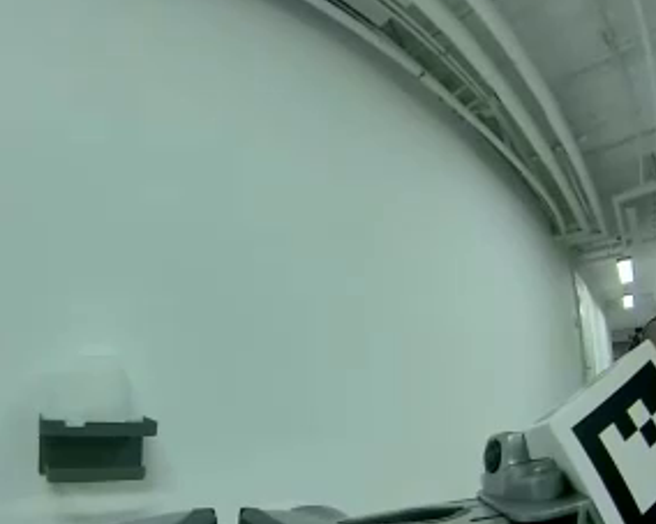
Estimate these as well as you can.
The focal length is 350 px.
Question: Distance of pixel 222,400 from camera < 500 millimetres?
Answer: No

Question: Distance of pixel 527,282 from camera < 5000 millimetres?
Answer: Yes

Question: Distance of pixel 38,310 from camera < 280 millimetres?
Answer: No

Question: Distance of pixel 70,190 from camera < 800 millimetres?
Answer: Yes

Question: Distance of pixel 345,462 from camera < 400 millimetres?
Answer: No

Question: Distance of pixel 132,458 from camera < 700 millimetres?
Answer: Yes

